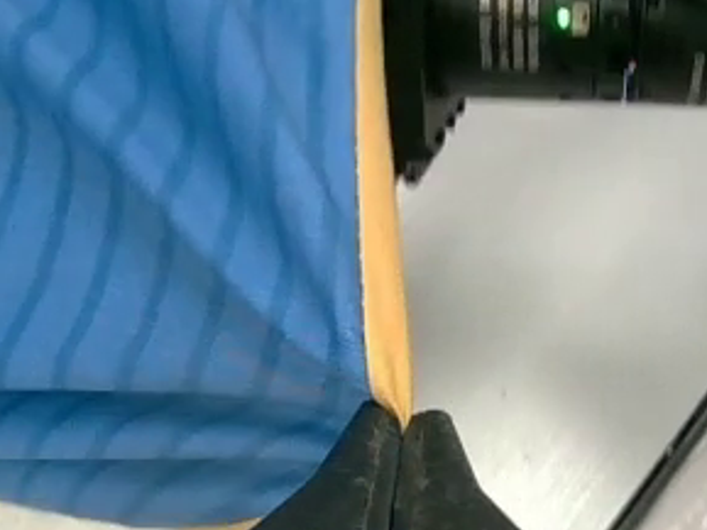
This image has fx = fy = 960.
Compute the depth of the spot at pixel 654,196 in camera coordinates. Answer in cm. Digits only.
48.9
Between the spot at pixel 473,89 and the spot at pixel 546,438, which is further from where the shot was taken?
spot at pixel 546,438
For this image, determine the depth of the spot at pixel 607,467. Answer in cm. Digits only.
44.6
How far into the scene is the spot at pixel 622,326, counting from the camera, in cm? Digits only.
46.7
